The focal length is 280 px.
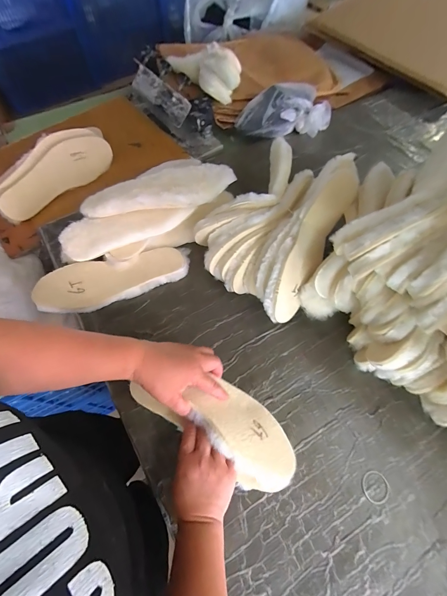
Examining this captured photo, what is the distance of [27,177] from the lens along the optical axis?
24.76 inches

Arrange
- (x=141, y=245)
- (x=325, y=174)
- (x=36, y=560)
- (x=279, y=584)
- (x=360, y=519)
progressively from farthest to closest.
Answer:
(x=141, y=245) > (x=325, y=174) > (x=360, y=519) > (x=279, y=584) > (x=36, y=560)

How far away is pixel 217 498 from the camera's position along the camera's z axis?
0.364 metres

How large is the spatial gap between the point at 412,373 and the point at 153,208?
0.510m

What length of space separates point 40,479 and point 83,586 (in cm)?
7.4

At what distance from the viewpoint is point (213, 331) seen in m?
0.533

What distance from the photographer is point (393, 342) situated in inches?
15.95

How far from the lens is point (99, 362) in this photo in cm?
35.9

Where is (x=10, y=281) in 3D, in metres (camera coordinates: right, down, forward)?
(-0.427, -0.033, 0.569)

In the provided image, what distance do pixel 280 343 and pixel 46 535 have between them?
1.353 feet

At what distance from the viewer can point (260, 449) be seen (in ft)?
1.302

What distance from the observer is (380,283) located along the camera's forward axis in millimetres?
417

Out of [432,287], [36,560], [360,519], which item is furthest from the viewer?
[360,519]

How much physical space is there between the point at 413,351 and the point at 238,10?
4.378 ft

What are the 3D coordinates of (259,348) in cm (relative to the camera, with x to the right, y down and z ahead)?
(6.6, 9.3, 52.4)

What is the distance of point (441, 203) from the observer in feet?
1.151

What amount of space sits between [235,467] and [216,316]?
256 mm

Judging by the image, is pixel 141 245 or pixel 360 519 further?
pixel 141 245

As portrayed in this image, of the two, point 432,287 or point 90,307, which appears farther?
point 90,307

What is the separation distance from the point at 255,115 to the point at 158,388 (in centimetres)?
69.7

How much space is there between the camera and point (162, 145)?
0.741m

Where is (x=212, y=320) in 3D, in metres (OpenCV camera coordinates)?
(-0.022, 0.042, 0.543)

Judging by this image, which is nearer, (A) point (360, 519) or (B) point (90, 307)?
(A) point (360, 519)
